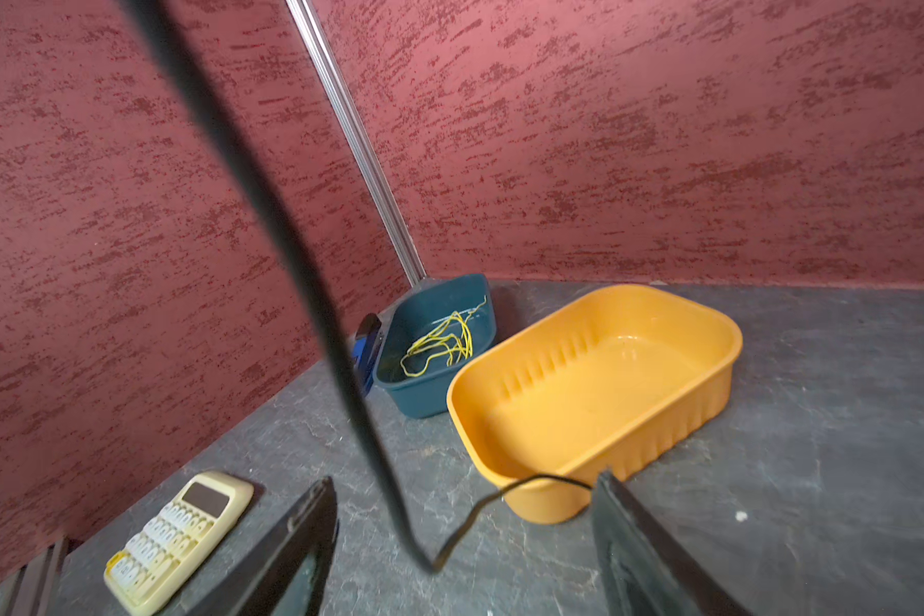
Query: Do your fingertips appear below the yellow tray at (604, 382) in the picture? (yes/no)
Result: Yes.
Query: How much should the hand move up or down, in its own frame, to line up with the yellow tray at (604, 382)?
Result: Down 6.1 in.
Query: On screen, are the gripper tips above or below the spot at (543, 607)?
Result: Above.
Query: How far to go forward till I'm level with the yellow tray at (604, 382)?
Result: Approximately 9.0 in.
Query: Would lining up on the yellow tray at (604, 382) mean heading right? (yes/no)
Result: Yes
